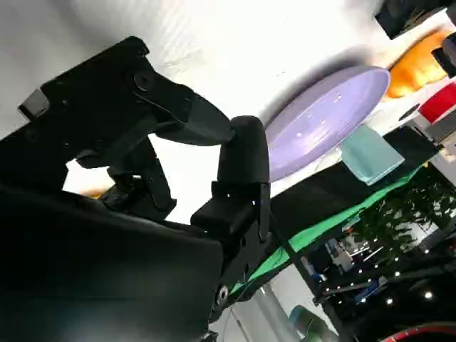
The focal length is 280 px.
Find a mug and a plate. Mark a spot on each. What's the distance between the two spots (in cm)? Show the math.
Mug: pixel (370, 154), depth ≈ 49.2 cm
Plate: pixel (327, 117), depth ≈ 37.2 cm
Offset across the image ≈ 12.6 cm
Depth offset = 49.2 - 37.2 = 12.0 cm
Distance = sqrt(offset across the image^2 + depth offset^2) = sqrt(12.6^2 + 12.0^2) = 17.4 cm
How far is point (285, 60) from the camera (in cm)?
22.0
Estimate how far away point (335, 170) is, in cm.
101.3
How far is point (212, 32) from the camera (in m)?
0.160
